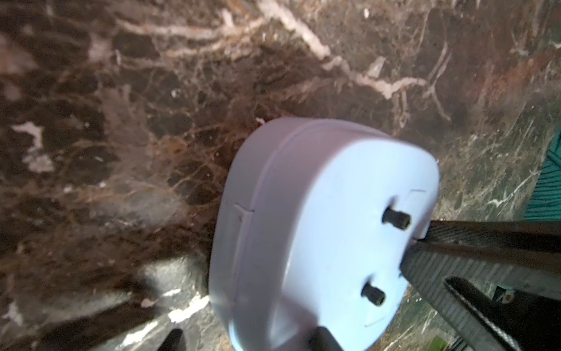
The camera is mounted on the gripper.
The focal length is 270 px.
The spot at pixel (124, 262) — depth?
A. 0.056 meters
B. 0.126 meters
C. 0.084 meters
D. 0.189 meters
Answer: C.
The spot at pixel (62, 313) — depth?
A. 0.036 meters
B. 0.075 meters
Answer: B.
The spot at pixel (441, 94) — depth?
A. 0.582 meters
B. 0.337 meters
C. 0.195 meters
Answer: C.
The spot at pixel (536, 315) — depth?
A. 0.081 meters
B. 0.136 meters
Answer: B.
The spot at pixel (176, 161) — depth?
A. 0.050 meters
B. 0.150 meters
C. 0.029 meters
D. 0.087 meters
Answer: D.
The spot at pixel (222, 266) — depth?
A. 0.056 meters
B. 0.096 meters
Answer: B.
